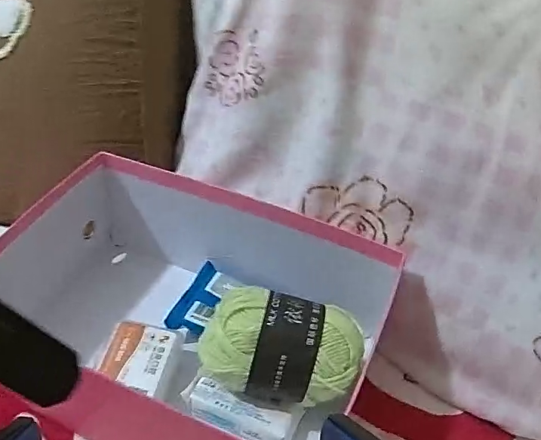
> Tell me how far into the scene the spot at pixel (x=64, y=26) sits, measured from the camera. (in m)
About 0.485 metres
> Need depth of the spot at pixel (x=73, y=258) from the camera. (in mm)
About 497 millimetres
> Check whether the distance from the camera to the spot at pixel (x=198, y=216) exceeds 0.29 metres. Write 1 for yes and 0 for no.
1
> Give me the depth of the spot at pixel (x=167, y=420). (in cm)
About 30.4 centimetres
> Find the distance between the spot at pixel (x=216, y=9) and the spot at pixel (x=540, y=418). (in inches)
About 17.1 inches
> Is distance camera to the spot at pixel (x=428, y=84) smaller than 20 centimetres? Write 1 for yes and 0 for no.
0
